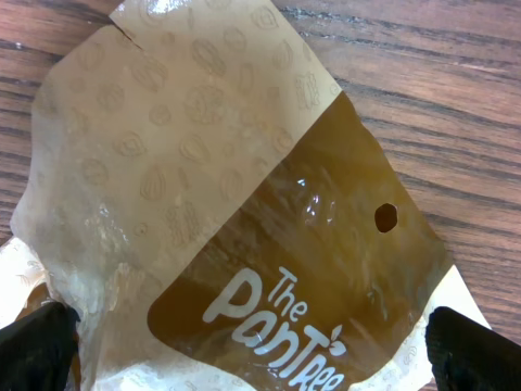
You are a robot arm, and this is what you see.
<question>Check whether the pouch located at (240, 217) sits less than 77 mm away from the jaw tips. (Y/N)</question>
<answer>Y</answer>
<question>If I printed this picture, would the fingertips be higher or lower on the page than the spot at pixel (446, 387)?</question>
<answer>higher</answer>
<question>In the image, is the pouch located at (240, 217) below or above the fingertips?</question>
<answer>above</answer>
